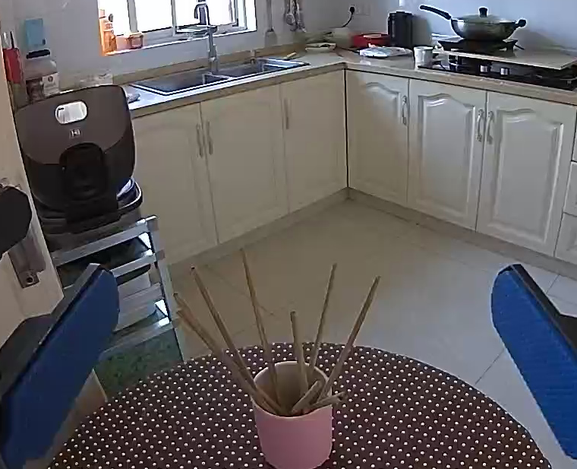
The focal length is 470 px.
sensor-to-spot at pixel (266,43) distance: 2.53 m
the spot at pixel (254,156) z distance from camera: 2.06 m
estimated depth of the spot at pixel (465,27): 1.85 m
which farther the spot at pixel (137,258) or the spot at pixel (487,10): The spot at pixel (487,10)
